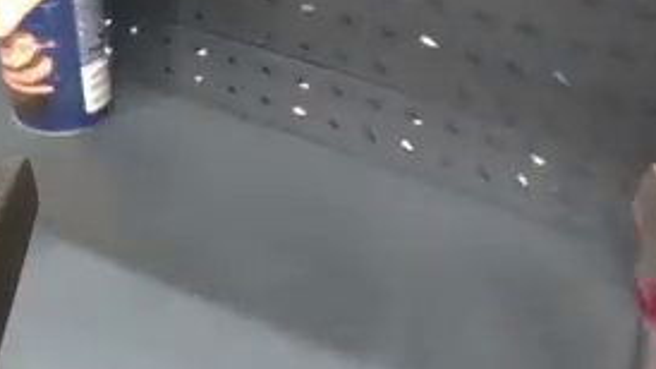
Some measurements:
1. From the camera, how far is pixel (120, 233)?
about 45.8 centimeters
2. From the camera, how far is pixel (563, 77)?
about 46.0 centimeters
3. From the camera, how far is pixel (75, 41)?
about 49.4 centimeters
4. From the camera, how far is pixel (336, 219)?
about 48.0 centimeters
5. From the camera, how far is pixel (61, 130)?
about 52.2 centimeters
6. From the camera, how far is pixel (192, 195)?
about 48.7 centimeters
